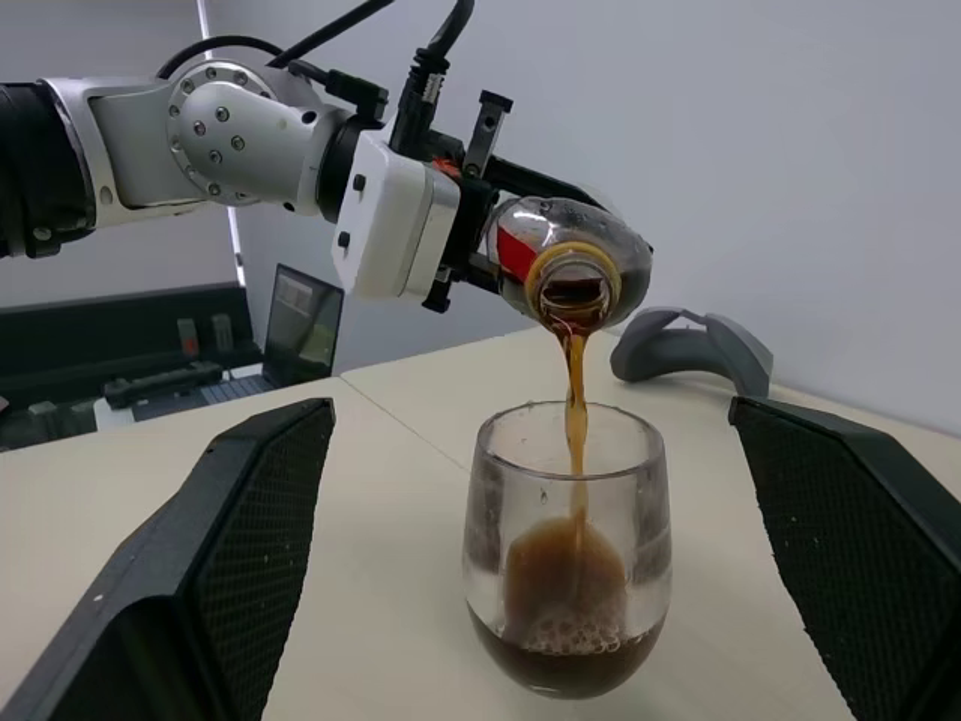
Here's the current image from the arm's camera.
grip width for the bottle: 0.06 m
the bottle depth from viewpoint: 0.19 m
